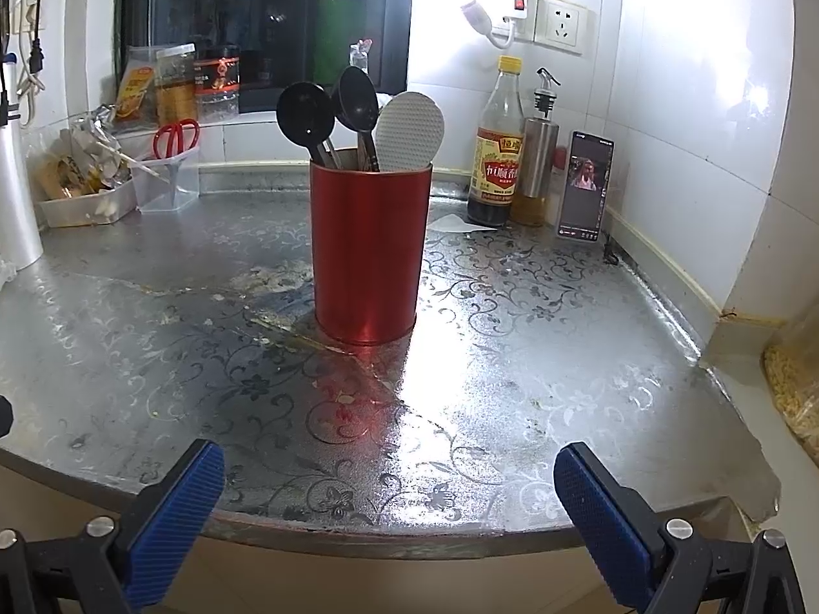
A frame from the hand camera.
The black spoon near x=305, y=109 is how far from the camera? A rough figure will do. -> About 23 centimeters
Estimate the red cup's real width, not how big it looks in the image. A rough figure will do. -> About 8 centimeters
